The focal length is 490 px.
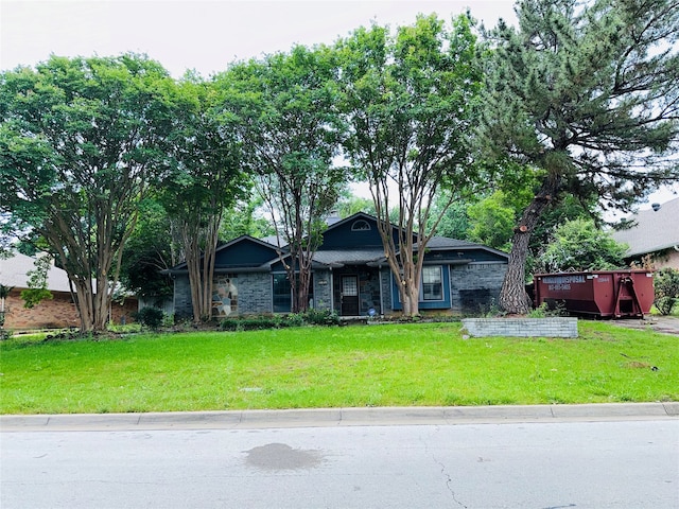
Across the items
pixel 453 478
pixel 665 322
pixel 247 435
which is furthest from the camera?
pixel 665 322

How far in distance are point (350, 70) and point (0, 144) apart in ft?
35.3

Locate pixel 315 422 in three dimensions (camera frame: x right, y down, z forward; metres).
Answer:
(-0.32, 2.23, 6.54)

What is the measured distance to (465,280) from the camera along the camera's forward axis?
22094mm

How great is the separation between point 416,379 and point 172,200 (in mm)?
13453

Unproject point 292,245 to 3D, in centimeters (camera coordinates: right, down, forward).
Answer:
(-195, -37, 2041)

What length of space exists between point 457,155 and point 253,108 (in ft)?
24.7

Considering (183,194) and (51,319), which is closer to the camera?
(183,194)

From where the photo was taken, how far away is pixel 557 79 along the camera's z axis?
11.2m

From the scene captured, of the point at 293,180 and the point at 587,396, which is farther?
the point at 293,180

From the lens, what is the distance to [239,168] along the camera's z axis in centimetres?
1948

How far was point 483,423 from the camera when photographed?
632cm

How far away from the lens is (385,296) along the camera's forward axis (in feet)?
74.0

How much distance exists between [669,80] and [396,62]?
823 cm

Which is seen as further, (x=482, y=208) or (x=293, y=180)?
(x=482, y=208)

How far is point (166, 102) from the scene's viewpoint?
15.0 metres

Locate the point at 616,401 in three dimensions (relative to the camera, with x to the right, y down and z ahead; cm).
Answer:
(384, 203, 684)

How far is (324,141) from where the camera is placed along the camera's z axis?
61.2ft

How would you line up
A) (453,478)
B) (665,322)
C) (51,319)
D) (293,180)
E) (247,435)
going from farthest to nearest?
1. (51,319)
2. (293,180)
3. (665,322)
4. (247,435)
5. (453,478)

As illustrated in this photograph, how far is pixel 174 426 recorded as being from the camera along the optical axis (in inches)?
259

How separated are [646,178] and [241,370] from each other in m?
12.0

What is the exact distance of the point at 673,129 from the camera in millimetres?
12352

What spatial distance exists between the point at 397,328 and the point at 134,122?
33.8 feet
